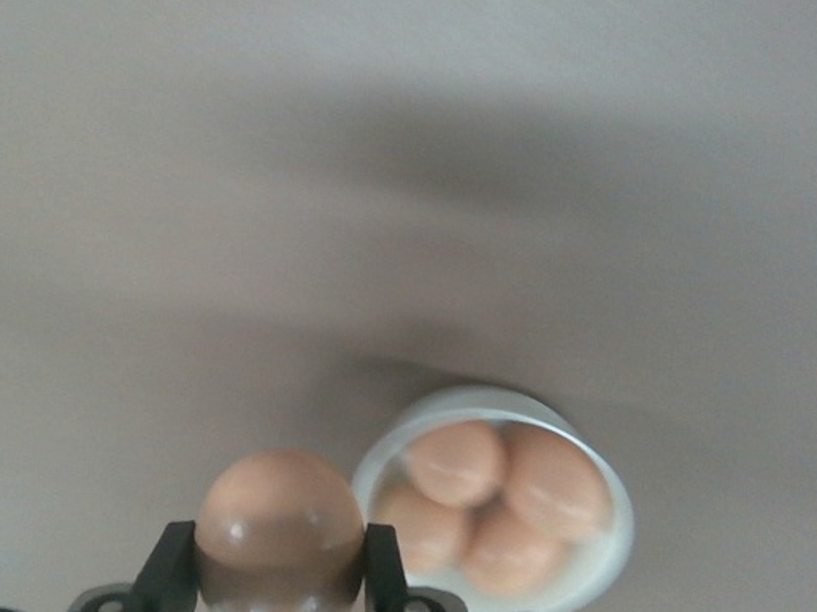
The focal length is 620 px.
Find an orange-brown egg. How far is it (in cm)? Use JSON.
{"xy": [513, 558], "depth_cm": 28.3}
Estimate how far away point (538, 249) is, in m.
0.268
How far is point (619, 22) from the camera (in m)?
0.229
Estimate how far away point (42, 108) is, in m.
0.288
